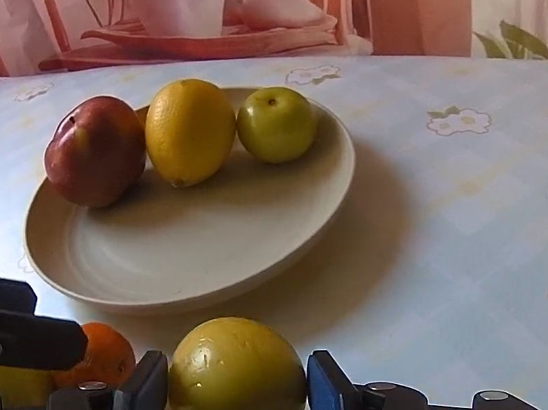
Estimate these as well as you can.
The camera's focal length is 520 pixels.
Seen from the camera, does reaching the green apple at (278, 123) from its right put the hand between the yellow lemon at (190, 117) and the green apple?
No

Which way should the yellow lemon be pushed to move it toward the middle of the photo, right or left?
Right

